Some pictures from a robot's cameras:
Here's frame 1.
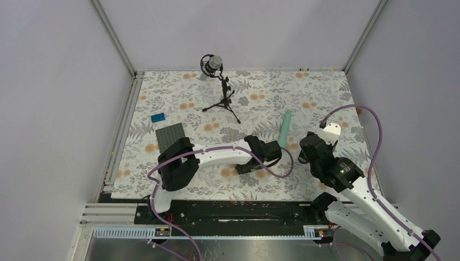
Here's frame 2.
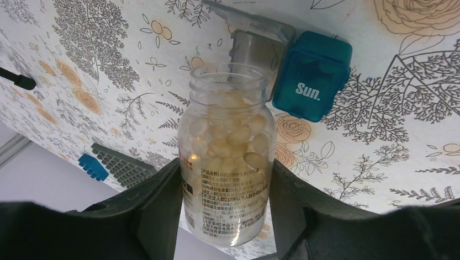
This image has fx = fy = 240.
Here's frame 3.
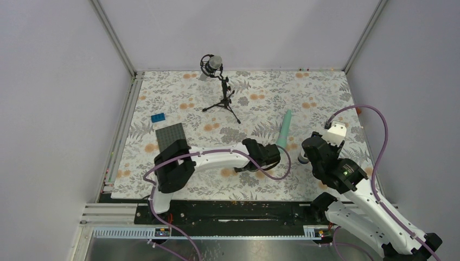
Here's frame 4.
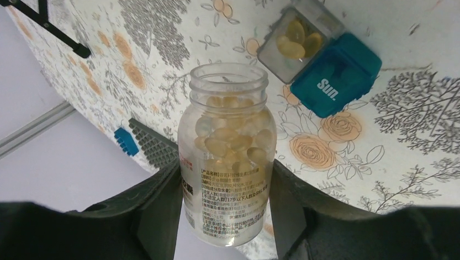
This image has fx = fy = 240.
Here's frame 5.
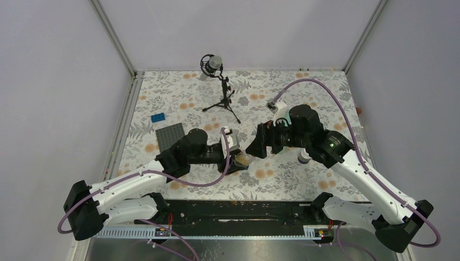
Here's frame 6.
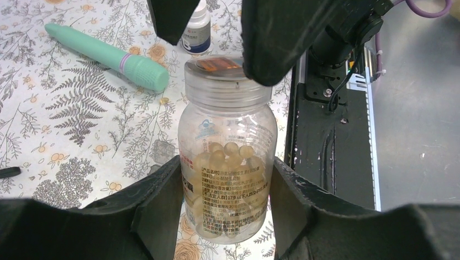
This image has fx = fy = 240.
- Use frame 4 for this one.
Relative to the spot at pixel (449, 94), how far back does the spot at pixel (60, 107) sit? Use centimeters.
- 61.0 centimetres
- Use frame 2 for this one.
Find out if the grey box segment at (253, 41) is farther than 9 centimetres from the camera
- yes
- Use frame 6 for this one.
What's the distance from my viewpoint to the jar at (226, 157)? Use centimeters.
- 10.2 centimetres
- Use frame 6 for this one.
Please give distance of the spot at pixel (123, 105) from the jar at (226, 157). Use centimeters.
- 32.2 centimetres
